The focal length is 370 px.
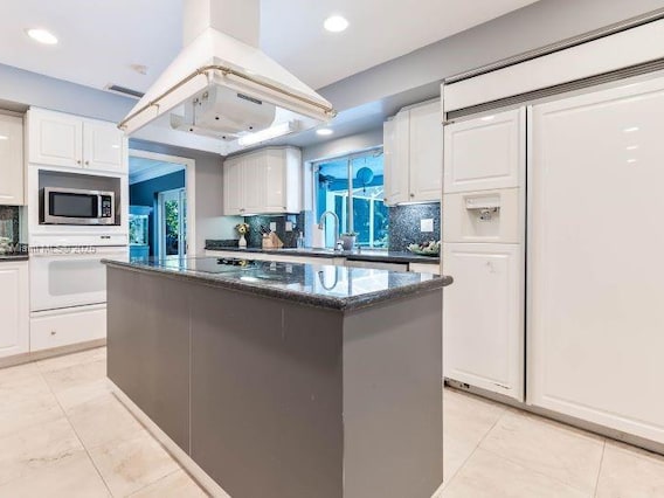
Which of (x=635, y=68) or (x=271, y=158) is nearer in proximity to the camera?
(x=635, y=68)

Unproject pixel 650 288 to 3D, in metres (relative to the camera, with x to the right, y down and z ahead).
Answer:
(1.58, 0.19, 1.91)

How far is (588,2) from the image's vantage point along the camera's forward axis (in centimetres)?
209

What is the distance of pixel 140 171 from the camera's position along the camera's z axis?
304 inches

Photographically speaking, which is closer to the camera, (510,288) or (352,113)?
(510,288)

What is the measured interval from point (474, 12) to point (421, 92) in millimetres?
677

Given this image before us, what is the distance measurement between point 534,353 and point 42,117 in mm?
4260

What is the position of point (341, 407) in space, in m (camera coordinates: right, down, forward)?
(0.03, 0.47, 1.10)

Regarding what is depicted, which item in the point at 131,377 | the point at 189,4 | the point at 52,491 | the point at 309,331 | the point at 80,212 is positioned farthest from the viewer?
the point at 80,212

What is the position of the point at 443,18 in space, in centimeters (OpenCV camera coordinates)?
(72, -149, 242)

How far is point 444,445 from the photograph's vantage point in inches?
78.8

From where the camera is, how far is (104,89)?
350 centimetres

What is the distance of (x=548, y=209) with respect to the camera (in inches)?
86.6

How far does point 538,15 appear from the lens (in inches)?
88.5

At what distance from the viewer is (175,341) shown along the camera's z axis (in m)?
1.84

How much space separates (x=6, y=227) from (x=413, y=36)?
4009 millimetres

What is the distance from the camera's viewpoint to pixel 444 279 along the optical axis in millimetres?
1506

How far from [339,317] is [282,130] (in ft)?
4.55

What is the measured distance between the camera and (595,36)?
2061 mm

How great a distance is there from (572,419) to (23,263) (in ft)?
14.0

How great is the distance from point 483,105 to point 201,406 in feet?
7.96

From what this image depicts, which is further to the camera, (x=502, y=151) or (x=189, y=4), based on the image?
(x=502, y=151)

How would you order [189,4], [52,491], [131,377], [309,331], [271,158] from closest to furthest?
[309,331] → [52,491] → [189,4] → [131,377] → [271,158]
